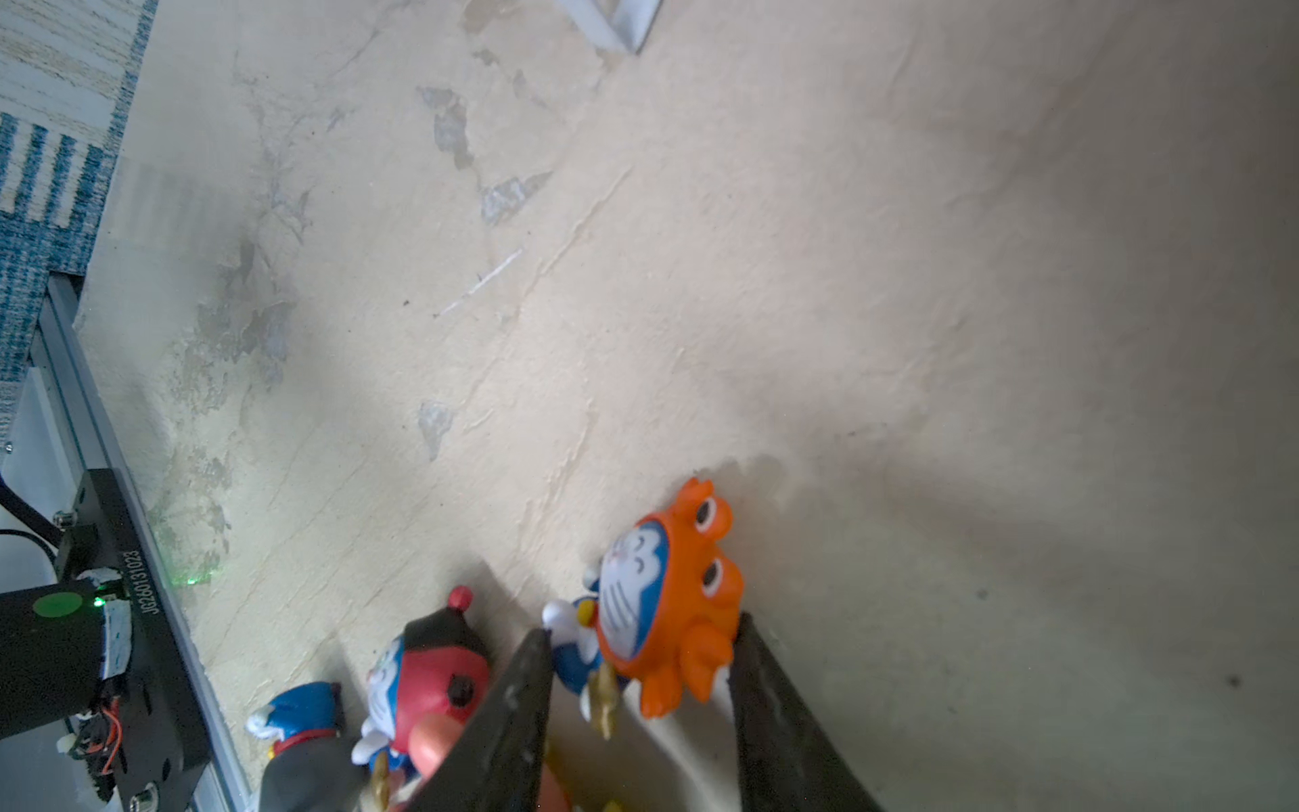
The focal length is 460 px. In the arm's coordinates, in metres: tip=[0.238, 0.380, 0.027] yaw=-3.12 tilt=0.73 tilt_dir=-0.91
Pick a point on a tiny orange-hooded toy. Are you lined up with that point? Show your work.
Tiny orange-hooded toy: pixel (668, 597)
Where the gripper would land, going straight down: (637, 661)
Error right in the image ≈ 0.012 m
Error up in the image ≈ 0.017 m
Image right, in the arm's axes = (cos(yaw), sin(yaw)) = (cos(-3.12), sin(-3.12)) = (-1.000, -0.022)
Image up, in the arm's axes = (-sin(yaw), cos(yaw)) = (0.022, -1.000)
Move = error right × image right + error up × image up = 0.012 × (-1.000, -0.022) + 0.017 × (0.022, -1.000) = (-0.012, -0.017) m
Goal = tip + move = (0.238, 0.380) + (-0.012, -0.017) = (0.226, 0.363) m
Distance to move = √((-0.012)² + (-0.017)²) = 0.021 m
Lined up (within 0.02 m)? 0.021 ≥ 0.02, so no
